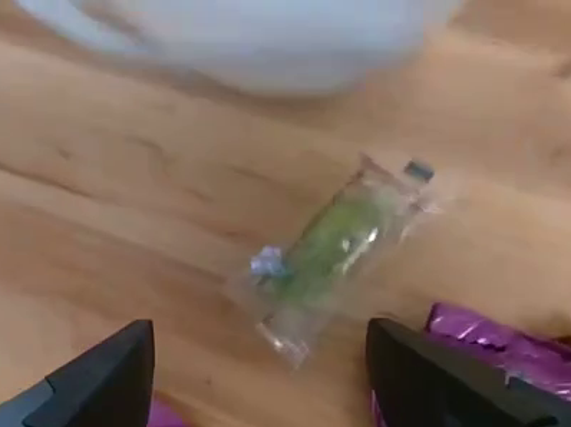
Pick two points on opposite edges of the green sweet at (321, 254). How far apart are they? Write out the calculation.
Actual span: about 7.1 cm
Opposite edges: (260, 330), (389, 172)
Apparent span = sqrt((389 - 260)^2 + (330 - 172)^2) = 204 px
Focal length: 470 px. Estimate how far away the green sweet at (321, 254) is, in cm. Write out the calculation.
Distance = focal length * actual span / apparent span = 470 * 7.1 / 204 = 16.4 cm
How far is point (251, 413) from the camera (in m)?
0.17
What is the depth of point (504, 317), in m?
0.16
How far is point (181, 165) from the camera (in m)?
0.17
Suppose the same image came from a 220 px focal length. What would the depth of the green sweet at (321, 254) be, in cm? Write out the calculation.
Distance = focal length * actual span / apparent span = 220 * 7.1 / 204 = 7.7 cm
